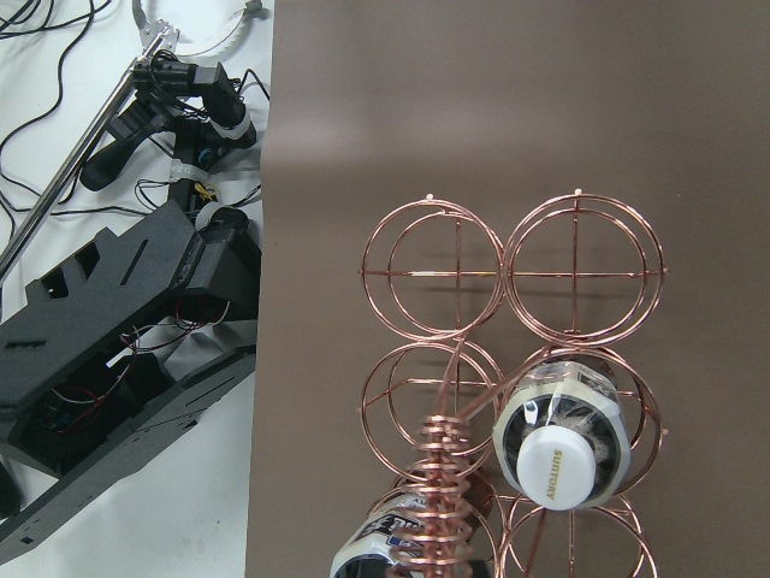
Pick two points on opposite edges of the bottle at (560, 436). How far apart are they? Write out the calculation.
Real span ~ 6.5 cm
Endpoints: (496, 453), (622, 421)
Apparent span = sqrt((622 - 496)**2 + (453 - 421)**2) = 130 px
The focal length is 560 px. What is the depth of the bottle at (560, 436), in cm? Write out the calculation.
Distance = focal length * real span / apparent span = 560 * 6.5 / 130 = 28.0 cm
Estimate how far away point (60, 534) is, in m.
0.668
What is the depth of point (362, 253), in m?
0.487
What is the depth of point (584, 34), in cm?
44.6
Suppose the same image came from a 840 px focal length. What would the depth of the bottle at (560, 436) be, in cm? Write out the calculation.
Distance = focal length * real span / apparent span = 840 * 6.5 / 130 = 42.0 cm
